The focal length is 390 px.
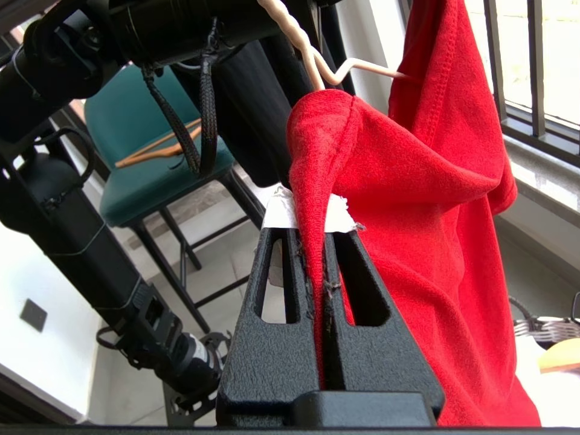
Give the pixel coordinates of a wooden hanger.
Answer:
[154,147]

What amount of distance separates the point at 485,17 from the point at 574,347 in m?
0.826

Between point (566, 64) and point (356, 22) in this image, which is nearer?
point (566, 64)

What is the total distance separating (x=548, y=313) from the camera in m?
0.996

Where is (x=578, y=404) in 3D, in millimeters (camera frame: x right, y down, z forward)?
(413, 268, 572)

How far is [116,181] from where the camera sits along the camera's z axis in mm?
1286

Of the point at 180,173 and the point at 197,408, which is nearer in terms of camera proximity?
the point at 197,408

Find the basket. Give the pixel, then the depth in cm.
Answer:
(577, 331), 64.5 cm

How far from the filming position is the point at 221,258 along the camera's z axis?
1734 millimetres

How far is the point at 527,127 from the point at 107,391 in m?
1.611

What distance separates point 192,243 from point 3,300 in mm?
718

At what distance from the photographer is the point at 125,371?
4.785 ft

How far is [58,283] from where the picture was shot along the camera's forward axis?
1.441 m

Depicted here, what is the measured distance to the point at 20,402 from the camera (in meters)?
1.076

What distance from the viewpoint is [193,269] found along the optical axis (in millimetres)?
1755

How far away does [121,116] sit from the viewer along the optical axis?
1.377 m

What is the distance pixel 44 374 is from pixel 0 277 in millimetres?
340

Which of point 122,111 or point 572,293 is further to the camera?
point 122,111

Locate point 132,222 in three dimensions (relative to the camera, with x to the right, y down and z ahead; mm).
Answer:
(-480, 15, 1170)
